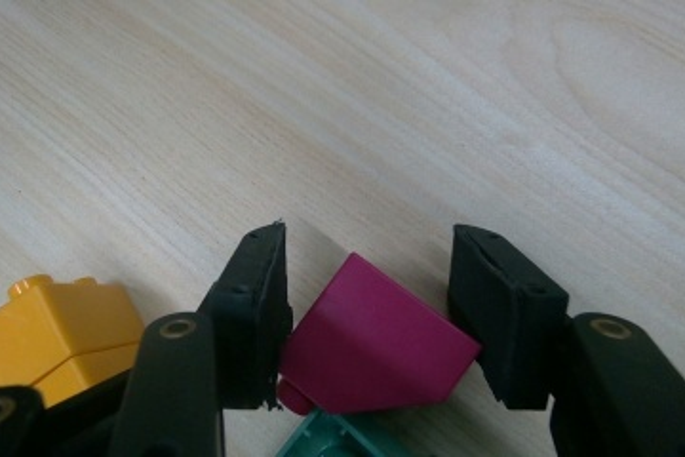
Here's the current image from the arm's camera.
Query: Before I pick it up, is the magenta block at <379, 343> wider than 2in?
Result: Nope
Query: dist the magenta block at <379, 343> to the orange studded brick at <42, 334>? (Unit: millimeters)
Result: 74mm
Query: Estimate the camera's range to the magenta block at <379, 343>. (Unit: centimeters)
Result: 7.7cm
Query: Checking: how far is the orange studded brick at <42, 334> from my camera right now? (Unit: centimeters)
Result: 9.1cm
